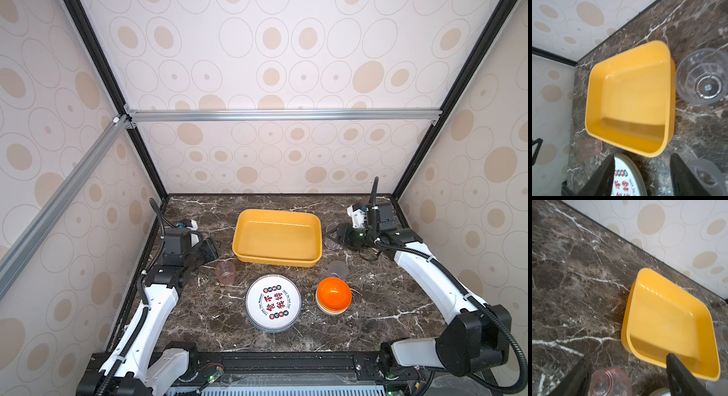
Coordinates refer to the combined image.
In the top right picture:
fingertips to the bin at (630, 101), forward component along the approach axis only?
26.9 cm
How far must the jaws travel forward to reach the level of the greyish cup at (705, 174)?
7.3 cm
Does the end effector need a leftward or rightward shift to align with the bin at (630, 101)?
left
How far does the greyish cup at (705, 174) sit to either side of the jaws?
right by 13.1 cm
